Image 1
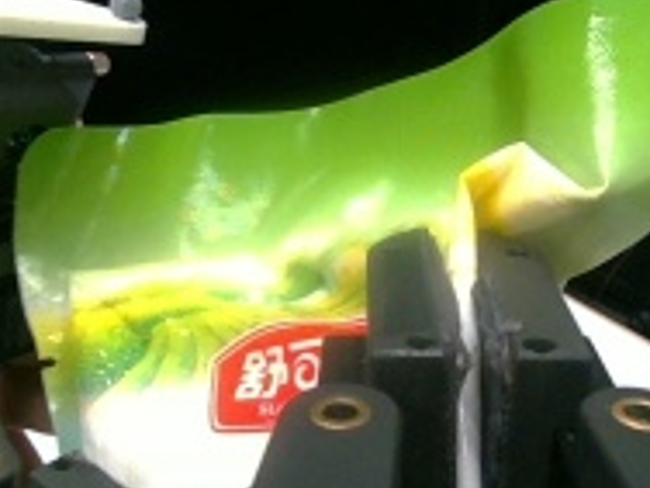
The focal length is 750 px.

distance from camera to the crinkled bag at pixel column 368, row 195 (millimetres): 136
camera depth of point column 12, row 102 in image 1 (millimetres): 175
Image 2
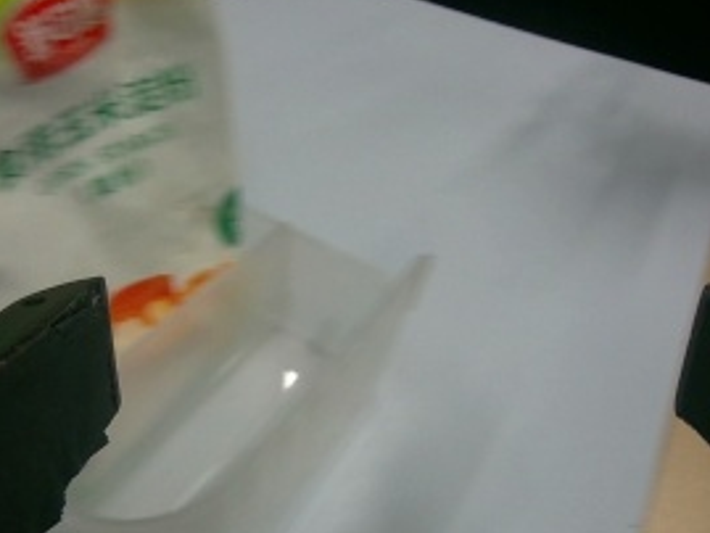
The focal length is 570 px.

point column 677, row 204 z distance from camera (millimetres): 398
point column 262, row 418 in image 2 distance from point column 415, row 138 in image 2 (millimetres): 258
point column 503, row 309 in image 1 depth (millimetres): 85
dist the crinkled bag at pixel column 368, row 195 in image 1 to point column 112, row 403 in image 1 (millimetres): 58
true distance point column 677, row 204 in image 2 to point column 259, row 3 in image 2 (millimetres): 443
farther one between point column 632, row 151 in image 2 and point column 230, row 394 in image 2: point column 632, row 151 in image 2
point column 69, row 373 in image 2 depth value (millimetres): 72
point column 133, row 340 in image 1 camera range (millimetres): 142
